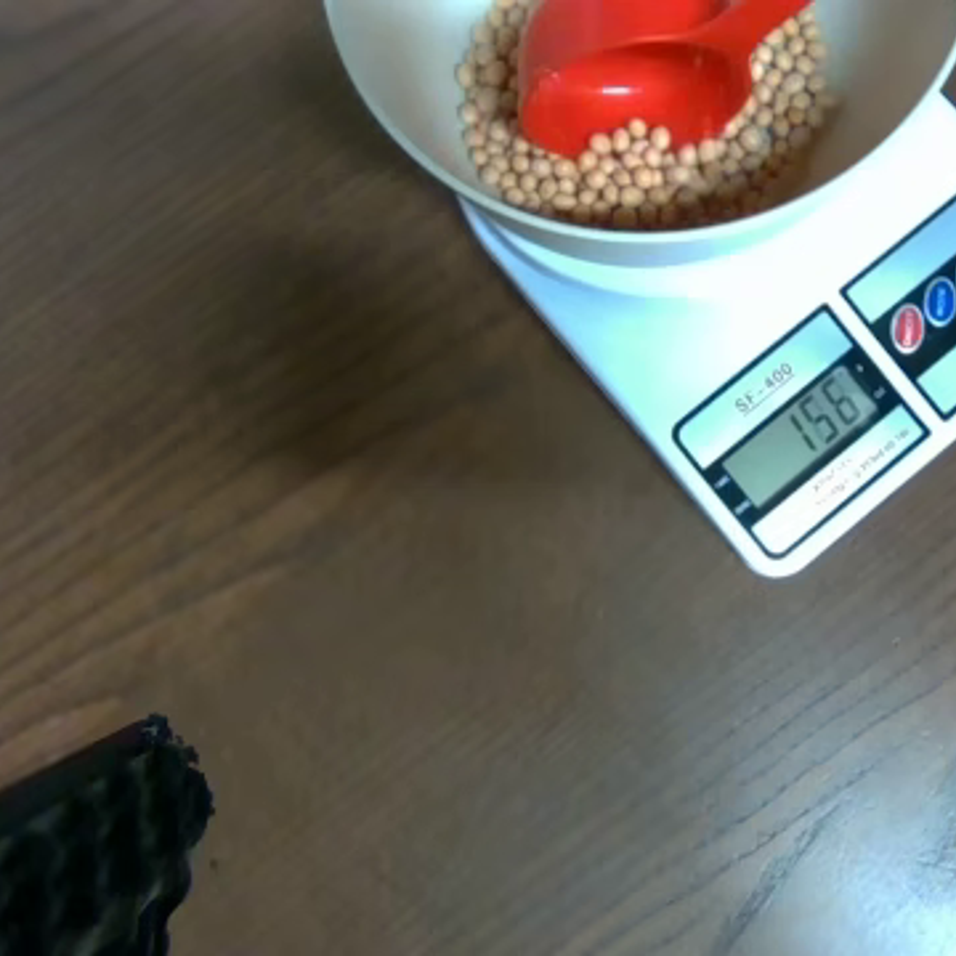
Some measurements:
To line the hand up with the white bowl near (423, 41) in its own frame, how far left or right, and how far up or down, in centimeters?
5.7 cm left; 7.7 cm up
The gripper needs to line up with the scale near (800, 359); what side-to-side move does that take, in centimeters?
6.3 cm right
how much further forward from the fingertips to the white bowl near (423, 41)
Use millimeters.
about 224 mm
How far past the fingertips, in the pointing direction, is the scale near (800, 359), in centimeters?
about 20.3 cm
